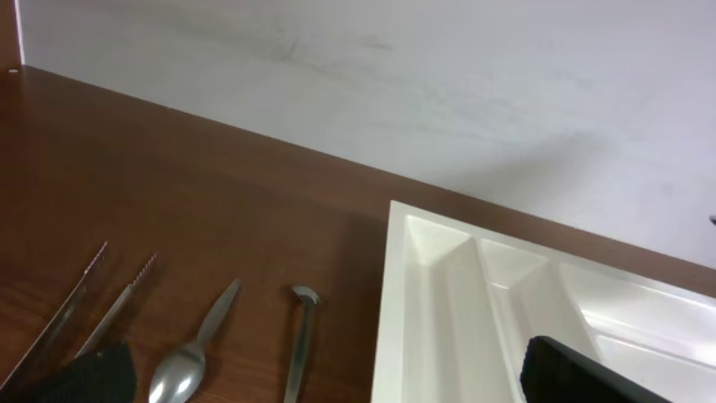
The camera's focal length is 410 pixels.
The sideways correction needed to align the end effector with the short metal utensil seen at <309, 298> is 1.9 cm left.
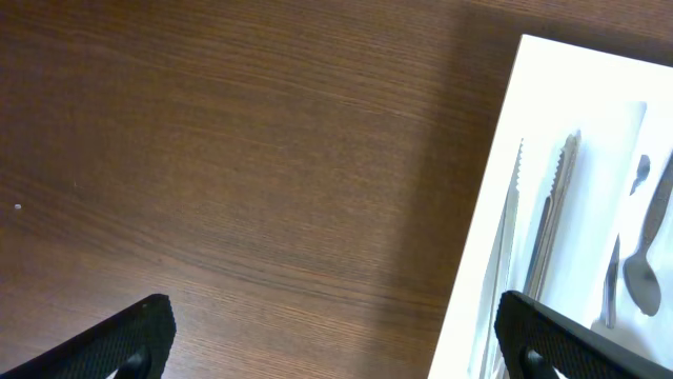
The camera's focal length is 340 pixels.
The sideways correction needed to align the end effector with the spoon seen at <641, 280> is 24.2 cm right.
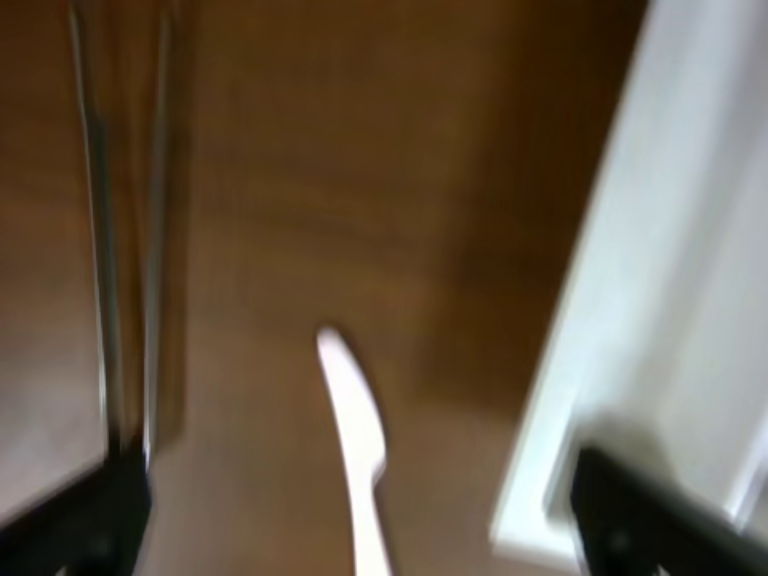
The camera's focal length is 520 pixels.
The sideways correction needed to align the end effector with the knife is 0.4 cm left.
